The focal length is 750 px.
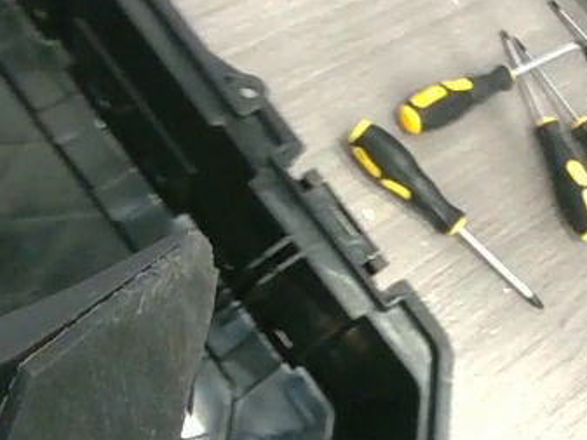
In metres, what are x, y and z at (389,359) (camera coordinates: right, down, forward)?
(0.042, 0.059, 0.323)

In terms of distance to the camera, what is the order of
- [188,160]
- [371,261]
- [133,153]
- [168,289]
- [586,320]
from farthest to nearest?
[586,320] > [133,153] > [188,160] > [371,261] > [168,289]

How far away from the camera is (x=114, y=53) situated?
37.0 cm

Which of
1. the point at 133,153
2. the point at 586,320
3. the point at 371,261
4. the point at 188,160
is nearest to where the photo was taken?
the point at 371,261

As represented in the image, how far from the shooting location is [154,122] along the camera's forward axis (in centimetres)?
37.3

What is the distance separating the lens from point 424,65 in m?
0.486

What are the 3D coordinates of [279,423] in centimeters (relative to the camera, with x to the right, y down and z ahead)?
(-0.5, 10.3, 39.9)

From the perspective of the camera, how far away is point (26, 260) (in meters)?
0.396

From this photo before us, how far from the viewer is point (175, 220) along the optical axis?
0.415 metres

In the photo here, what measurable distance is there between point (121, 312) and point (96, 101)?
0.323 m

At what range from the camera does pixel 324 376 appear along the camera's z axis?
39.2 centimetres

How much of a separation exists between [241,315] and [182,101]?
4.89 inches

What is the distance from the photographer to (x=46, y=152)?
1.353ft

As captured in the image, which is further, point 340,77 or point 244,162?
point 340,77

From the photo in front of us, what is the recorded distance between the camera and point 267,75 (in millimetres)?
458

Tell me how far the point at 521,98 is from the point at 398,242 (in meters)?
0.143

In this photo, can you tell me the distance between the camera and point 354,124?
1.516ft

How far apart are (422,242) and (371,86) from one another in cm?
10.5

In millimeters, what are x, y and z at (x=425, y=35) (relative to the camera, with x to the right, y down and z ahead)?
(88, -123, 492)

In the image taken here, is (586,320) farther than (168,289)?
Yes

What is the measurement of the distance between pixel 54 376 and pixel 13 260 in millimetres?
315

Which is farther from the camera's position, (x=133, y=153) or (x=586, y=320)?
(x=586, y=320)

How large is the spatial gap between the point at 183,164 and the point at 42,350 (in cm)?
28.1
